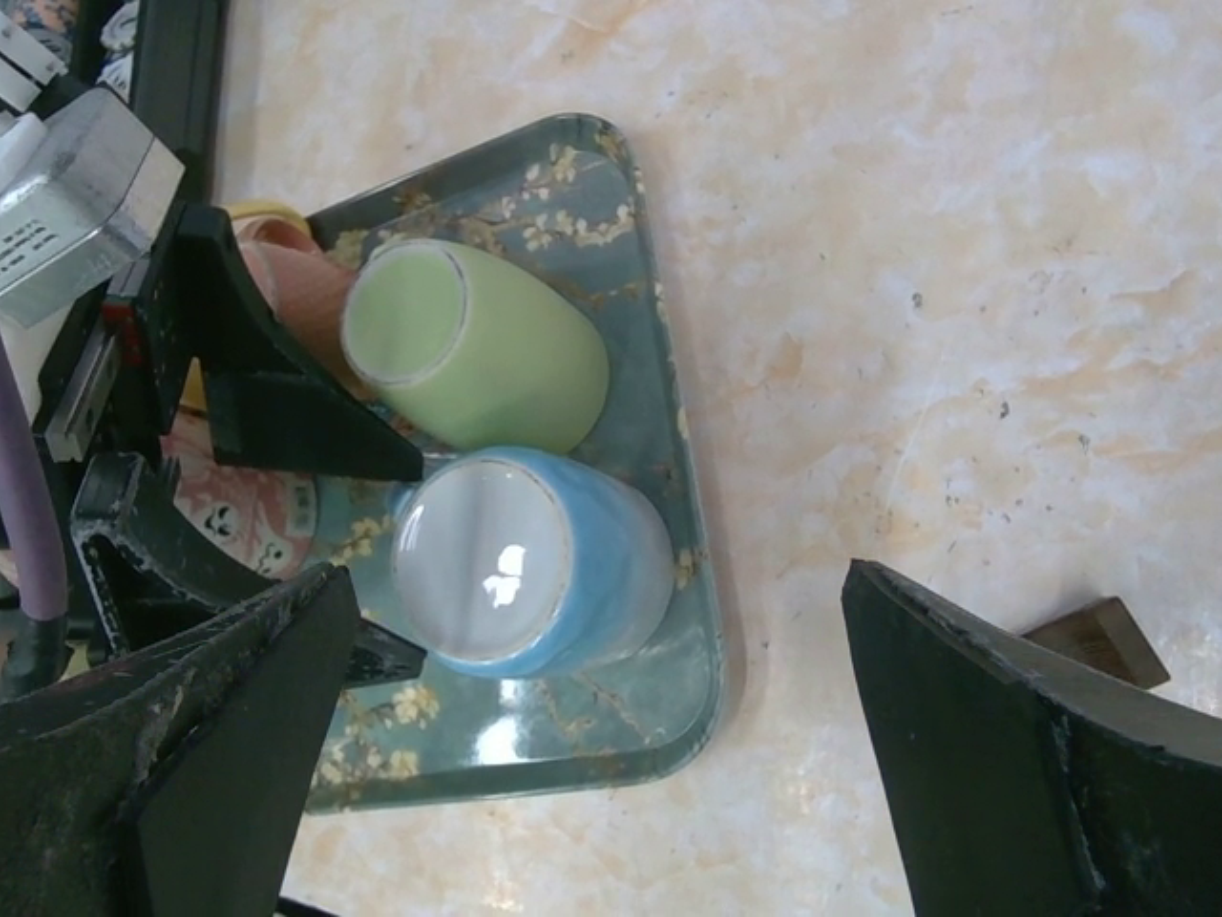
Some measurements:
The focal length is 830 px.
Claim one: the mug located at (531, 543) sits left of the small brown block located at (1093, 635). Claim two: the mug sits right of the small brown block located at (1093, 635). Which claim is true, the second claim or the first claim?
A. the first claim B. the second claim
=> A. the first claim
Would shifting the small brown block located at (1093, 635) a little to the right in the picture bring it closer to the mug there?
A. no B. yes
=> A. no
